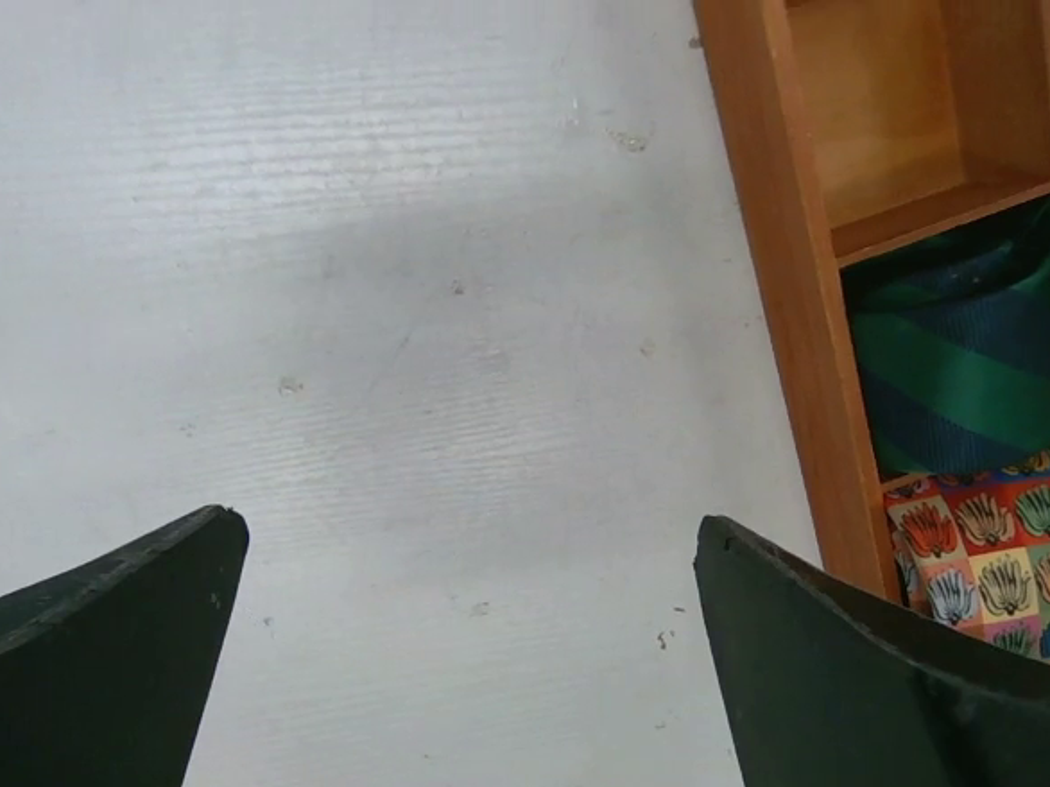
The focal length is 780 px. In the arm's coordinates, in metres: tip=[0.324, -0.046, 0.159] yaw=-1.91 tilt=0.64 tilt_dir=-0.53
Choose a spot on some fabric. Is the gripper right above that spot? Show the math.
Fabric: at (1016, 542)
Spot straight below the gripper: (427, 381)
Error right in the image ≈ 0.196 m
Error up in the image ≈ -0.045 m
Image right, in the arm's axes = (cos(yaw), sin(yaw)) = (cos(-1.91), sin(-1.91)) = (-0.333, -0.943)
Image up, in the arm's axes = (-sin(yaw), cos(yaw)) = (0.943, -0.333)
Move = error right × image right + error up × image up = 0.196 × (-0.333, -0.943) + (-0.045) × (0.943, -0.333) = (-0.108, -0.170) m
New position = tip + move = (0.324, -0.046) + (-0.108, -0.170) = (0.216, -0.216) m
Distance to move = √((-0.108)² + (-0.170)²) = 0.201 m
Lined up (within 0.02 m)? 0.201 ≥ 0.02, so no
